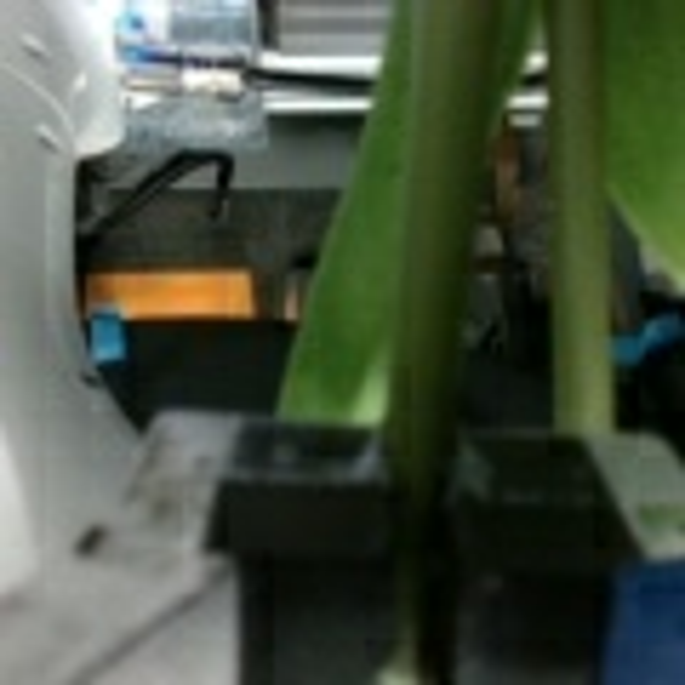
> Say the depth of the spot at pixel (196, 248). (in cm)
217.5 cm
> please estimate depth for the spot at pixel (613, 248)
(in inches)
47.8 in
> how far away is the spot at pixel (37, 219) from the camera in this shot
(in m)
0.309 m
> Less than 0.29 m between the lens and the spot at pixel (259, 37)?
no
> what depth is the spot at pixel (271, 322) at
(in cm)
107.8 cm
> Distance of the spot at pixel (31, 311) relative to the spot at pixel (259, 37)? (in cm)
31.2 cm
